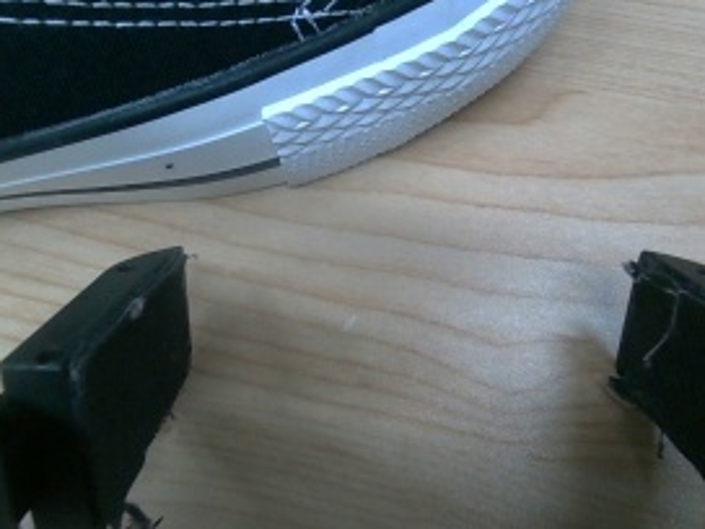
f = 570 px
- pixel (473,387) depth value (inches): 4.0
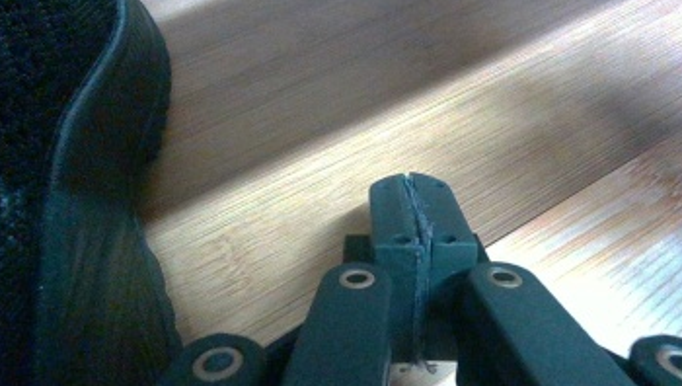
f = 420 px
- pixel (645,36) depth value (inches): 5.7
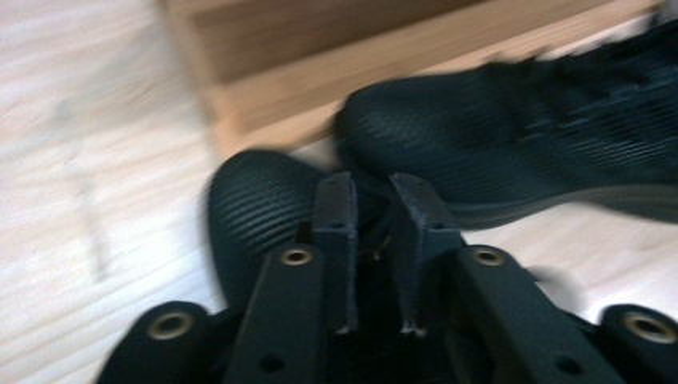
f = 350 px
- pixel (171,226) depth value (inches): 8.4
